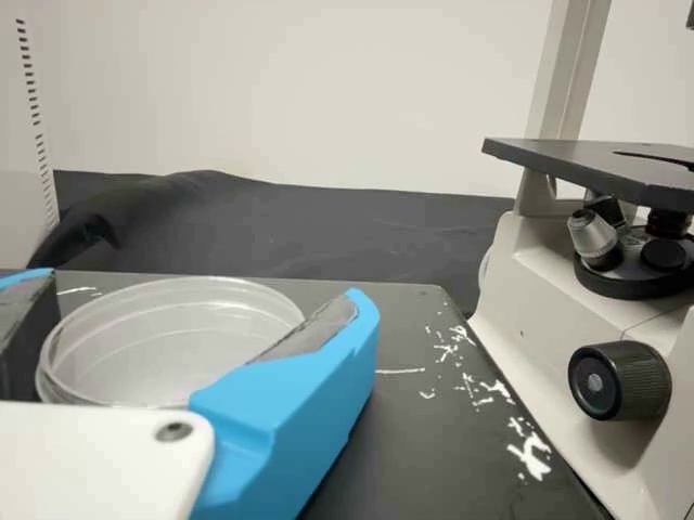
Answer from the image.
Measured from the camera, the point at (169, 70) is 1.029 m away.
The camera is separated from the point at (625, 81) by 0.942 m.
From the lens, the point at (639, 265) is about 0.344 m away.
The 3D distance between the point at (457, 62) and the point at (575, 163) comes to 0.758 m.
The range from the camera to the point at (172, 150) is 1.098 m.
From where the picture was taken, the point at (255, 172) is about 1.107 m away.
